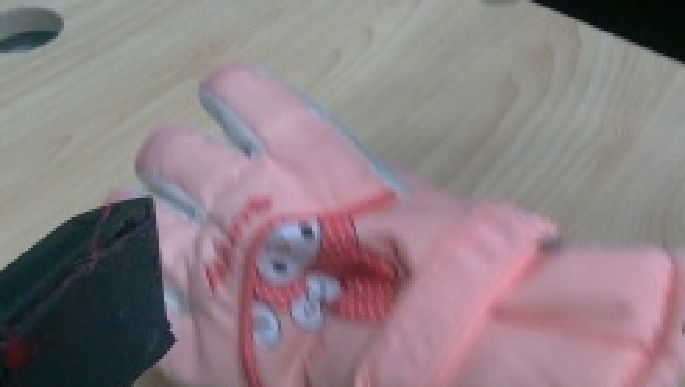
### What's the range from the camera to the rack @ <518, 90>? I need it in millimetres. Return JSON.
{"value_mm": null}

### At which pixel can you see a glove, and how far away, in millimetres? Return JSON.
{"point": [394, 321], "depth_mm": 158}

